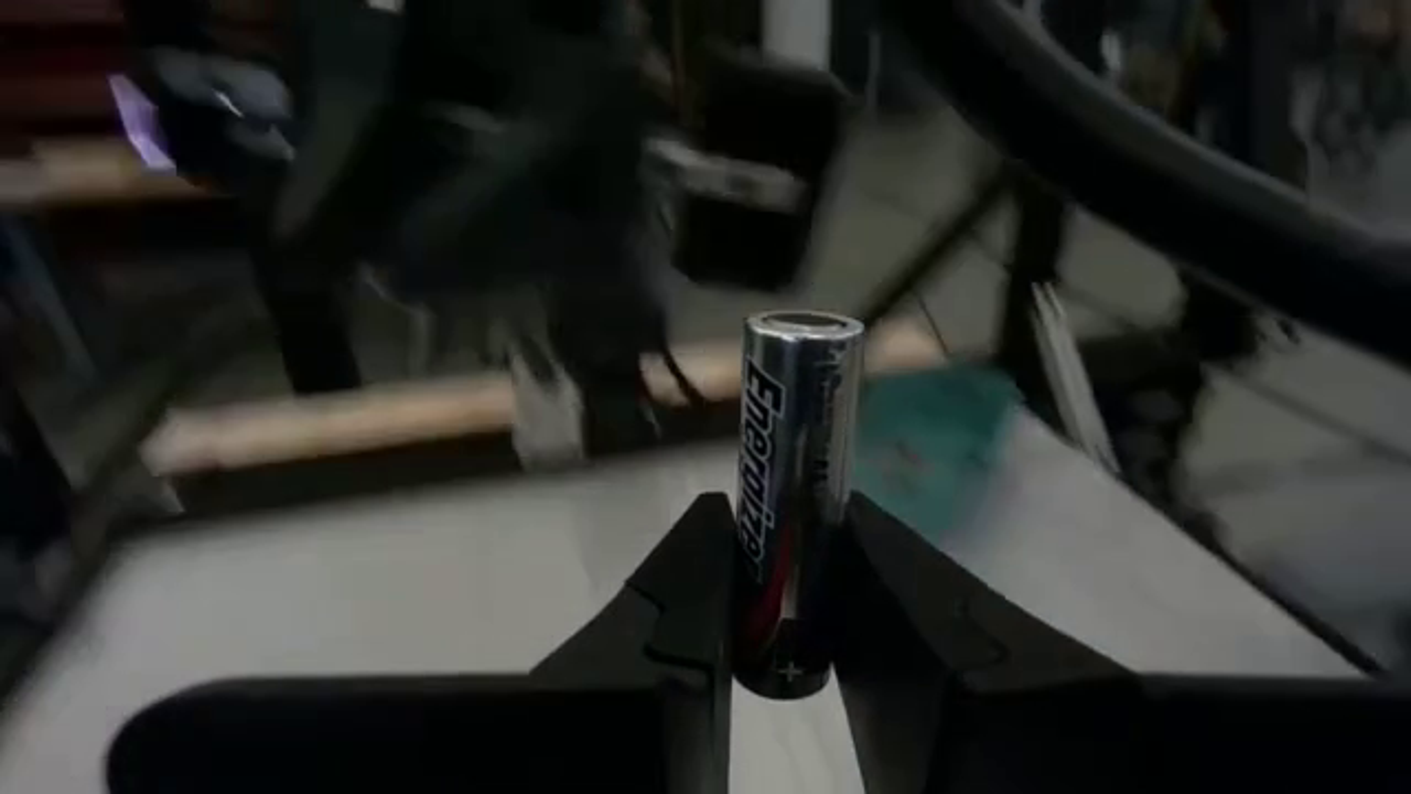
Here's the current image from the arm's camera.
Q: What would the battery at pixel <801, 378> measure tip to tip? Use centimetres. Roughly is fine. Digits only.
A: 5
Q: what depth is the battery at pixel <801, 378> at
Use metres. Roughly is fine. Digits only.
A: 0.08
